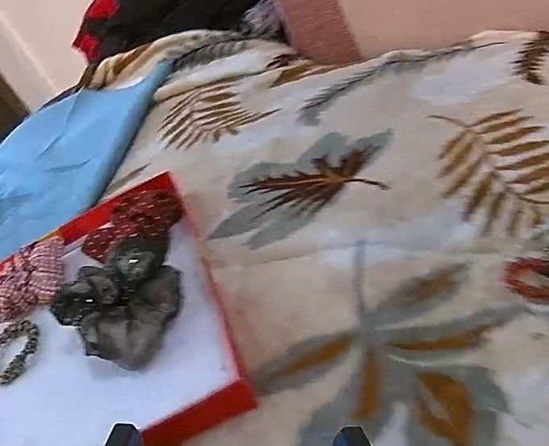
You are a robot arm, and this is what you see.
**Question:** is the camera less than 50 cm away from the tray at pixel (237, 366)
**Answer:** Yes.

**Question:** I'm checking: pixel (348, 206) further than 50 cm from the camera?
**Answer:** No.

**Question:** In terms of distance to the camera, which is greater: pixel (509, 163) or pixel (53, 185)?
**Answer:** pixel (53, 185)

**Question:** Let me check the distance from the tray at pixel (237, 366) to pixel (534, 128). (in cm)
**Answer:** 29.6

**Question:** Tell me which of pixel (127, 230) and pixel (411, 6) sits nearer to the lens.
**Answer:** pixel (127, 230)

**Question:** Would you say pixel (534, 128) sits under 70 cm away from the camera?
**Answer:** Yes.

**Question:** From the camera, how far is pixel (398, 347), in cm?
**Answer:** 26.7

